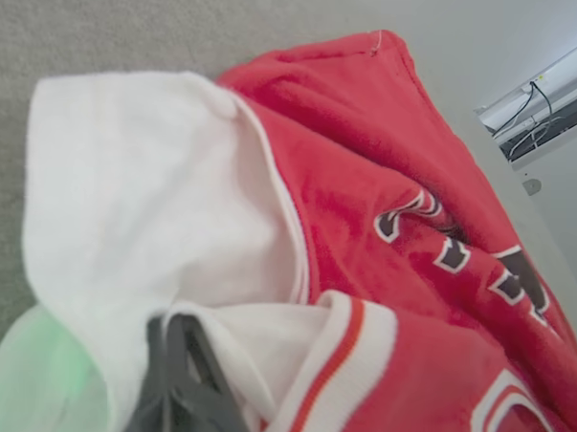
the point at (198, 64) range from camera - 17.1 cm
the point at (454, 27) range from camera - 108.2 cm
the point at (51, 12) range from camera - 12.9 cm
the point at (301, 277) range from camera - 13.1 cm
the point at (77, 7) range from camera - 13.9 cm
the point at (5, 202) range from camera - 8.9 cm
